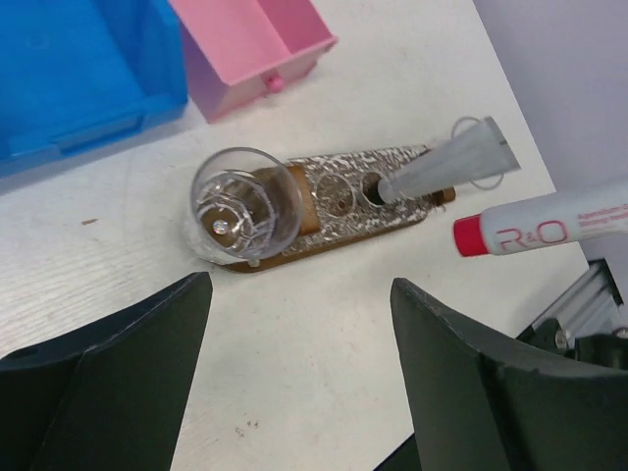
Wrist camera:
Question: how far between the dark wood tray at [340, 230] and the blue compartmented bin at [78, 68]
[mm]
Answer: roughly 278 mm

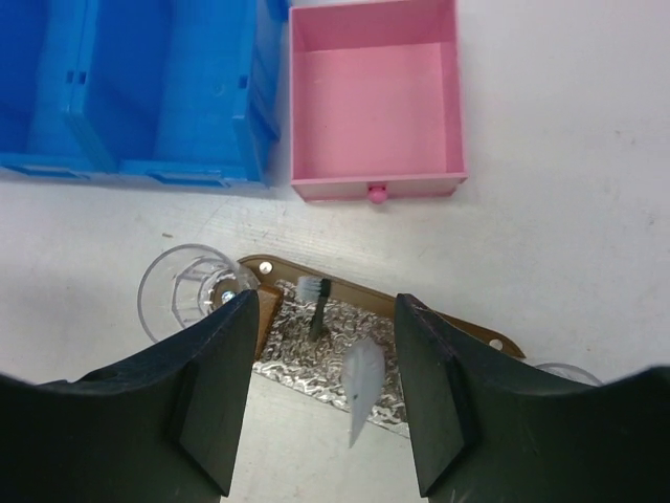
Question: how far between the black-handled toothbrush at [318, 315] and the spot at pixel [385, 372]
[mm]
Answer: roughly 71 mm

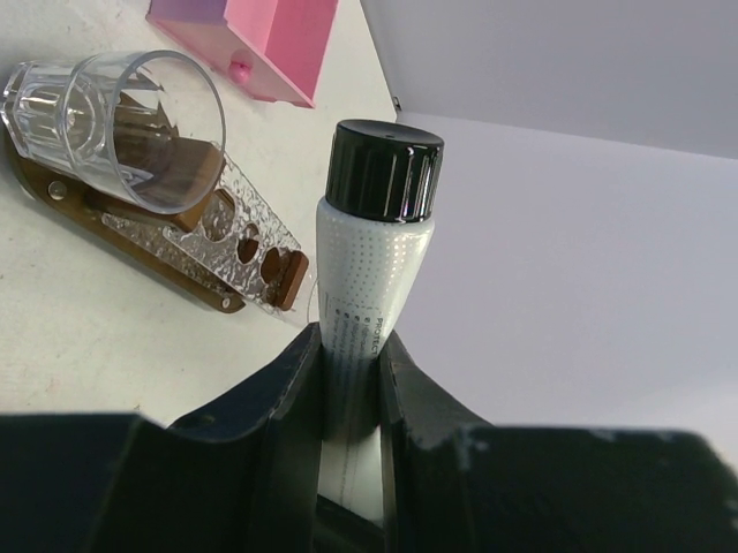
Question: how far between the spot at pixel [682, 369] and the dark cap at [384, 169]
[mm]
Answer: roughly 799 mm

